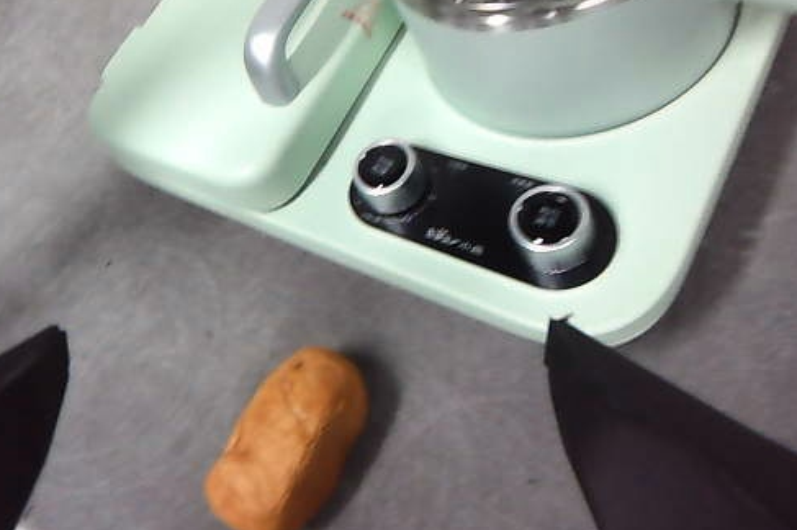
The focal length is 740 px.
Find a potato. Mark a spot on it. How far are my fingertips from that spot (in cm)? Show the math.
Where the fingertips would meet: pixel (311, 348), depth ≈ 12.3 cm
Potato: pixel (277, 471), depth ≈ 33.6 cm
Forward = object depth - fingertip depth = 33.6 - 12.3 = 21.3 cm
Right of the fingertips ≈ -1.4 cm
Down from the fingertips ≈ 10.7 cm
Total distance = √(forward² + right² + down²) = √(21.3² + (-1.4)² + 10.7²) = 23.9 cm
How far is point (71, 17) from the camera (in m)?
0.714
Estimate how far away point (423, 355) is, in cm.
38.6
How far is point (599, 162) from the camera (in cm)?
34.0
